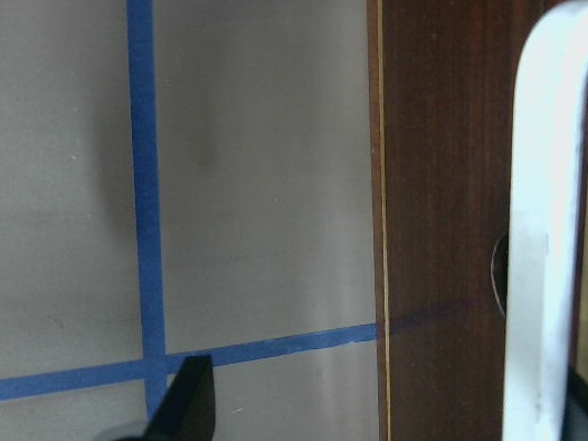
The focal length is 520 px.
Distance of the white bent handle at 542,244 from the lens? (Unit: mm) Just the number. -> 128
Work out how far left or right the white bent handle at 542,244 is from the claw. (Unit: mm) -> 41 right
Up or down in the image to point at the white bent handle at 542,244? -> up
